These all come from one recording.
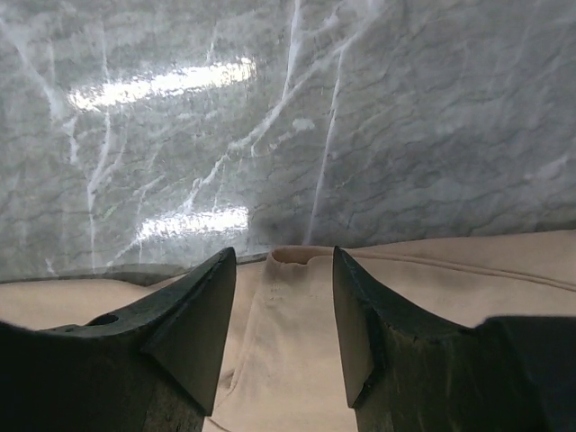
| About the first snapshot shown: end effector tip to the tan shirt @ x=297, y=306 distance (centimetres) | 3 |
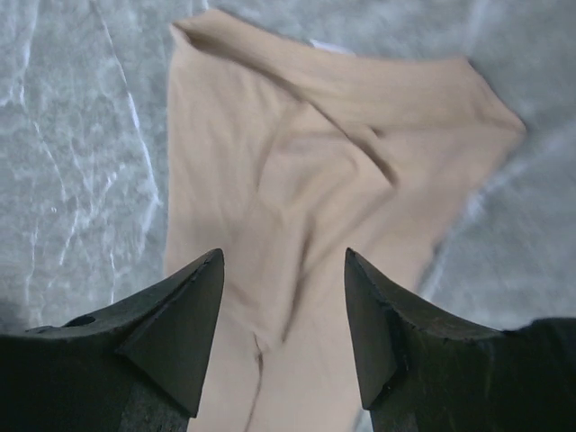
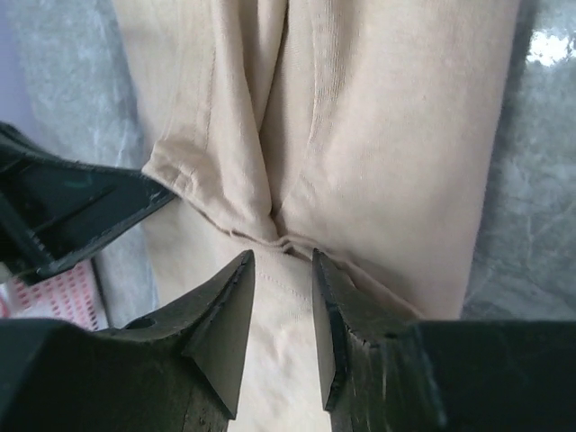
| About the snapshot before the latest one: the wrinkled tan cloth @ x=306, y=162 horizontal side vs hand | right |
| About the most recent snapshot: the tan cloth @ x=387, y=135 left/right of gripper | right |
